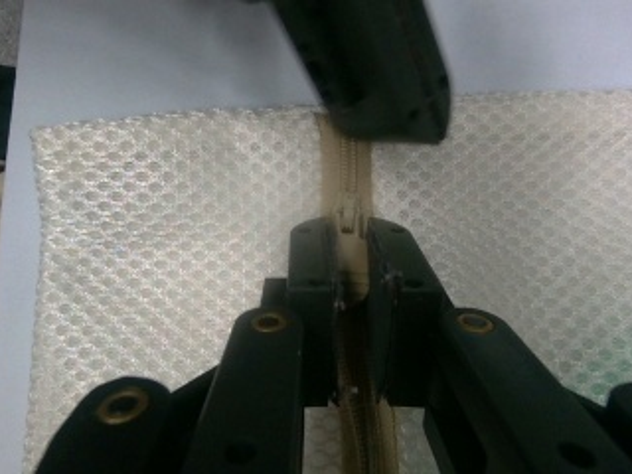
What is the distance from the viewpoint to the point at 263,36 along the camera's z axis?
132 millimetres

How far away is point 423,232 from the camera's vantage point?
0.380ft

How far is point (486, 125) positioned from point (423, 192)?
1.09 inches

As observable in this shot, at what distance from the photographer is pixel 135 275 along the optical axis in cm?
11.4

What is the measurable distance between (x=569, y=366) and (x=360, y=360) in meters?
0.058

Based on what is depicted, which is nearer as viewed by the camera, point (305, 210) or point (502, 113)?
point (305, 210)

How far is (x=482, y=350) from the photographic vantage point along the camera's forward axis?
6.2cm

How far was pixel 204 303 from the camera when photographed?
113mm

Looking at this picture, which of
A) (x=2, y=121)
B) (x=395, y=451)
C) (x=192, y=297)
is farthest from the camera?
(x=2, y=121)

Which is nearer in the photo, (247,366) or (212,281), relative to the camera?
(247,366)

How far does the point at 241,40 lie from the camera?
13.1 cm

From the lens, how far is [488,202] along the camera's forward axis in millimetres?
121

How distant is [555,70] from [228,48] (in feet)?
0.325

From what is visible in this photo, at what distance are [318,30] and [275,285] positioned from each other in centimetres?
5.2

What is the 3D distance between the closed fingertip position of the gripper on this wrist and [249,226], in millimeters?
26

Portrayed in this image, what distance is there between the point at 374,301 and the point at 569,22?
0.374 feet

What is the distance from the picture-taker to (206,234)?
0.116 metres

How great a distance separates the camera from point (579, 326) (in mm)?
113

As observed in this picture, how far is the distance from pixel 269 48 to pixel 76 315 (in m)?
0.095

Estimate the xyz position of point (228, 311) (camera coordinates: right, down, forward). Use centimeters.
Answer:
(-2.2, 1.9, 10.8)

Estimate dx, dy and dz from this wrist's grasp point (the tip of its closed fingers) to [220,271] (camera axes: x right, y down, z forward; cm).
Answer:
(-3.1, 0.3, 0.2)

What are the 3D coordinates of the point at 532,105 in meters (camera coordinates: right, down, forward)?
(0.063, -0.038, 0.126)

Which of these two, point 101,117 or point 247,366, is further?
point 101,117

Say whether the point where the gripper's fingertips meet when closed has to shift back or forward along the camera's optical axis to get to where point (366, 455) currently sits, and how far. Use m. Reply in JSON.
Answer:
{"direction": "back", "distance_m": 0.025}

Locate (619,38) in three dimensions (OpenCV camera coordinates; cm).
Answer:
(9.2, -6.0, 13.2)

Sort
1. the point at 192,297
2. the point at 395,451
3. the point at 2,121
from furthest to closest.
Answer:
the point at 2,121 > the point at 192,297 > the point at 395,451

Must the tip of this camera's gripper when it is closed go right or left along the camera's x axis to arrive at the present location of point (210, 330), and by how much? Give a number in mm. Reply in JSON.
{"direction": "left", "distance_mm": 32}
